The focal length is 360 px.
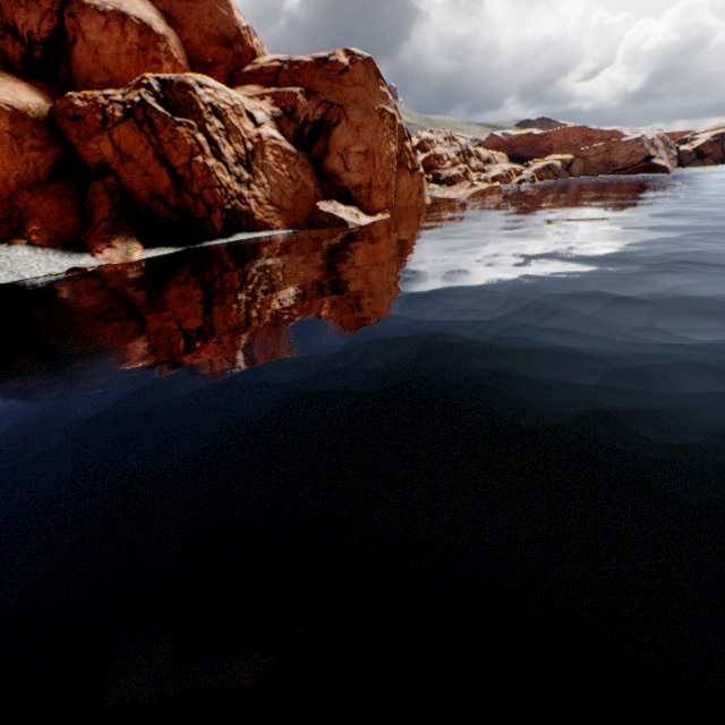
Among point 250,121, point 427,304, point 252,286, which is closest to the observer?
point 427,304

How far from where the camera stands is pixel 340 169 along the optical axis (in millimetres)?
47969

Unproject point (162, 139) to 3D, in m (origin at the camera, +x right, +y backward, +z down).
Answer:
(-19.96, -36.19, -22.22)

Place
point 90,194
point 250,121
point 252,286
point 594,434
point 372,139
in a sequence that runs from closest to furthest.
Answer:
point 594,434, point 252,286, point 90,194, point 250,121, point 372,139

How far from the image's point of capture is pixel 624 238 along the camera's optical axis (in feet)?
91.8

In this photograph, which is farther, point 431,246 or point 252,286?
point 431,246

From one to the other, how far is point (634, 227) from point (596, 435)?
104ft

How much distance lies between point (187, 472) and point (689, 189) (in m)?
73.3

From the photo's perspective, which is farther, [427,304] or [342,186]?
[342,186]

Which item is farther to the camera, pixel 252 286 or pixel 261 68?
pixel 261 68

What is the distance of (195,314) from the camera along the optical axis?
19.0 meters

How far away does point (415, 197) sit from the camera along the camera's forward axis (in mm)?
56781

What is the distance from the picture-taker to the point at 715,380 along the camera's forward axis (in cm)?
1084

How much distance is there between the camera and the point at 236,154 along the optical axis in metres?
40.1

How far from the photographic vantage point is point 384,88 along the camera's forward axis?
48.2 meters

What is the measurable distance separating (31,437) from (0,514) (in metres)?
3.12

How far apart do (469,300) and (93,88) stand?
50541 millimetres

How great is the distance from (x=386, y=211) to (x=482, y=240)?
24.0 metres

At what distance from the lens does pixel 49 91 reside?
37.6 m

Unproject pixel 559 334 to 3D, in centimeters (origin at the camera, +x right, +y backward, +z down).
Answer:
(770, -1420, -109)

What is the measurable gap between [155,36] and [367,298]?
1722 inches

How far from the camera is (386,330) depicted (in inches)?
618

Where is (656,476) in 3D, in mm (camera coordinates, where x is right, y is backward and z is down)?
(6396, -7887, 2477)
